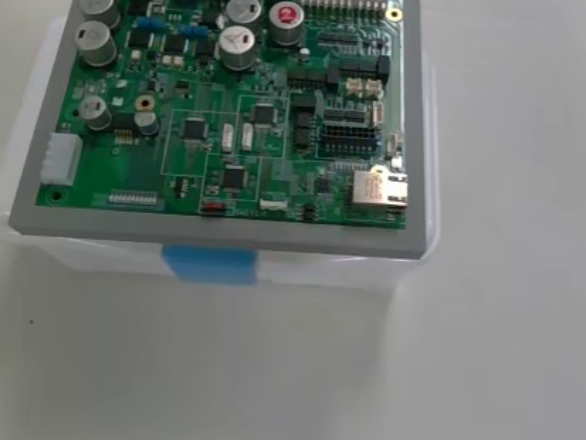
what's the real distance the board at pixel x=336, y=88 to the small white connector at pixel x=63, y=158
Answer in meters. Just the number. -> 0.135
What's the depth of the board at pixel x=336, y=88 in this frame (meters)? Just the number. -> 0.285
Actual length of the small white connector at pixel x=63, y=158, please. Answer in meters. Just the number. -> 0.024
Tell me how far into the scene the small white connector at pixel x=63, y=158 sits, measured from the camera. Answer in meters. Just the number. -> 0.256
